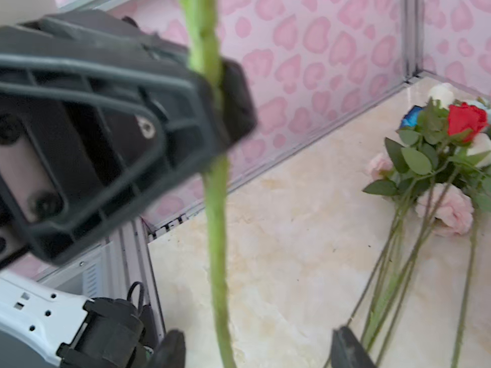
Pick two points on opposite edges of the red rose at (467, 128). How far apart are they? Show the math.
Actual span ≈ 5.3 cm
Opposite edges: (467, 104), (467, 142)
Apparent span = 142 - 104 = 38 px
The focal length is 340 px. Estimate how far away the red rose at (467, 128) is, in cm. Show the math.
Depth = focal length × actual span / apparent span = 340 × 5.3 / 38 = 47.4 cm
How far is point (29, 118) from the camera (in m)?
0.091
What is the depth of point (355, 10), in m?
0.723
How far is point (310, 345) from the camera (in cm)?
44.1
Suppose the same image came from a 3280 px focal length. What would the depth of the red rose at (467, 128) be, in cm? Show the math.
Depth = focal length × actual span / apparent span = 3280 × 5.3 / 38 = 457.5 cm
